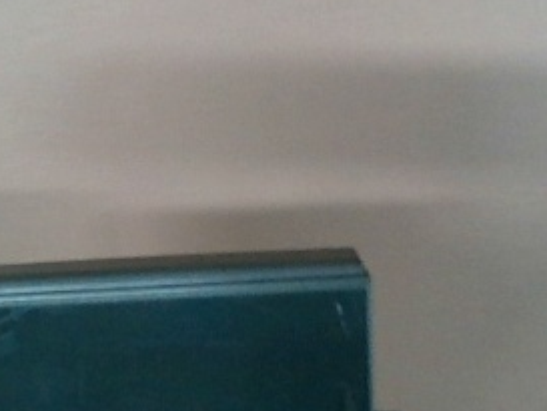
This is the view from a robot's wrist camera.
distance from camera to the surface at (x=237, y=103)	22.1 centimetres
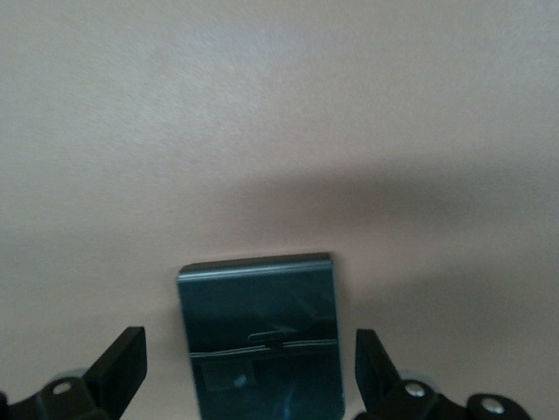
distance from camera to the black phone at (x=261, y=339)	16.7 centimetres
